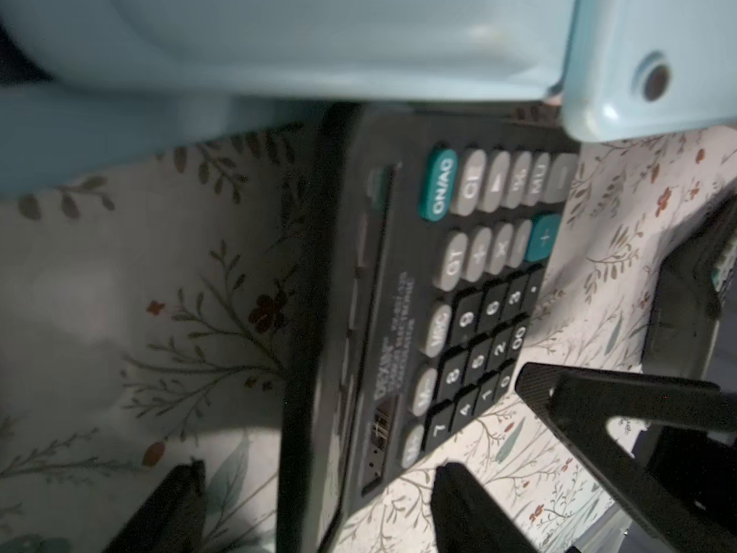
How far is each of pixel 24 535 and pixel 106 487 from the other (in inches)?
0.80

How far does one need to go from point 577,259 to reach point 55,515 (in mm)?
241

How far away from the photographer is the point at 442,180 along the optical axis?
0.325 feet

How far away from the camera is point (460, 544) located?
0.084 meters

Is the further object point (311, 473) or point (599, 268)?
point (599, 268)

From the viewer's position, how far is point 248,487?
0.137m

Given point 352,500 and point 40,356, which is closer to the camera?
point 40,356

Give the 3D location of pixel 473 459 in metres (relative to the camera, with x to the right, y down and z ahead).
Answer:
(0.058, 0.099, 0.242)

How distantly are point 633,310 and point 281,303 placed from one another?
0.284 m

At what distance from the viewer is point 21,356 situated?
0.077 meters

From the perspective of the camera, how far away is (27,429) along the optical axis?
0.083 metres

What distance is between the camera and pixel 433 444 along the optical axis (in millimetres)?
154

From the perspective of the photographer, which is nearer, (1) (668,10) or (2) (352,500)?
(1) (668,10)

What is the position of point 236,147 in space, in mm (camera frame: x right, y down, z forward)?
(-32, -29, 91)

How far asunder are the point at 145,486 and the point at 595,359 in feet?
0.962

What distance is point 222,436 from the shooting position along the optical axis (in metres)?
0.121

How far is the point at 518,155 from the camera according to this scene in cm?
12.4

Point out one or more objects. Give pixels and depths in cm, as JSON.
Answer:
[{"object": "black calculator", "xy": [468, 304], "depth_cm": 13.4}]
